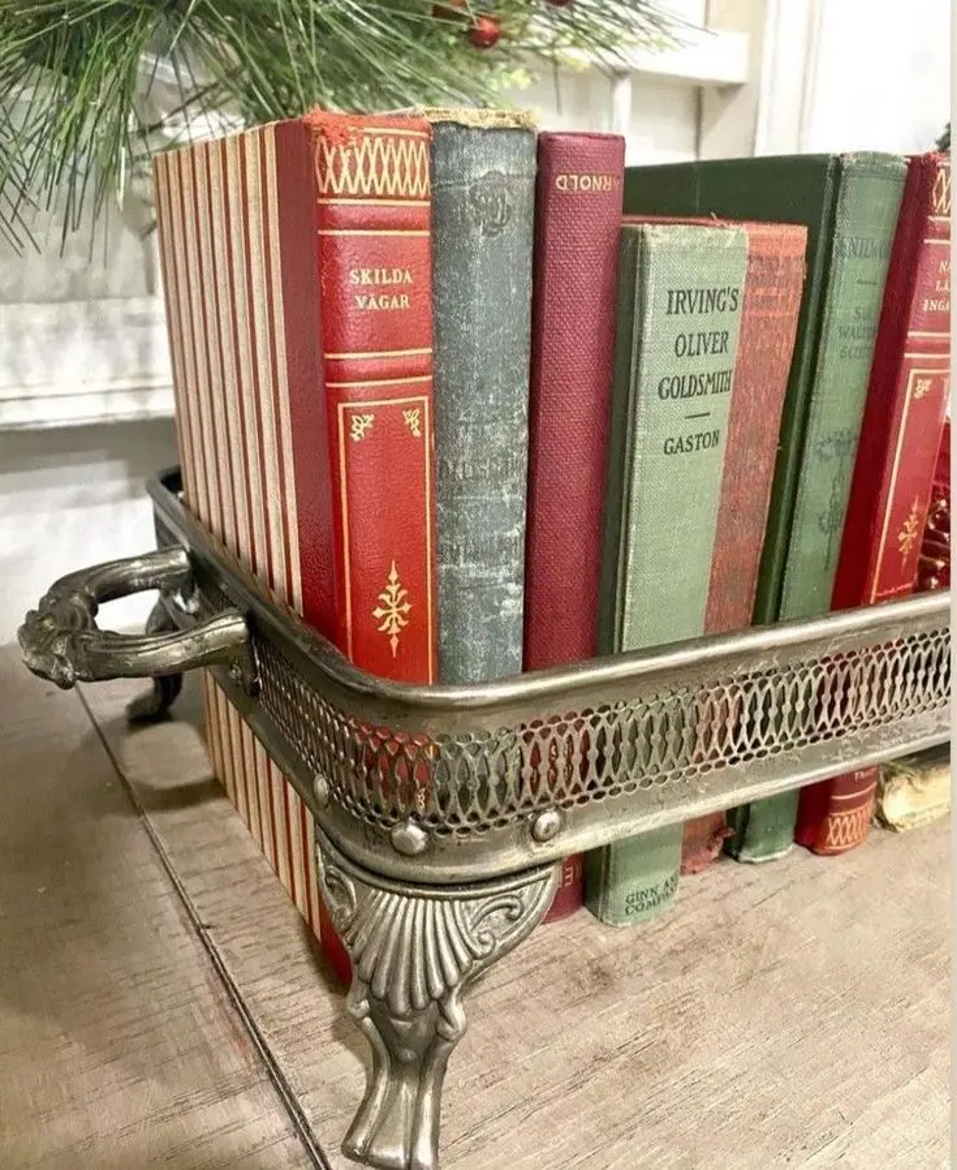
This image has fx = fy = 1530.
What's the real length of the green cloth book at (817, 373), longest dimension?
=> Approx. 7.4 inches.
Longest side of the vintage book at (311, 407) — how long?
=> Approx. 8.0 inches.
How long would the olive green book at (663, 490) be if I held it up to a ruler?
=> Approx. 6.8 inches.
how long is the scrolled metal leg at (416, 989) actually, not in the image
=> Approx. 2.6 inches.
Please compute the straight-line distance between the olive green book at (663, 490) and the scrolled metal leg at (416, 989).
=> Approx. 5.3 inches.
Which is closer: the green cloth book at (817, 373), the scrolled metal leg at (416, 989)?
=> The scrolled metal leg.
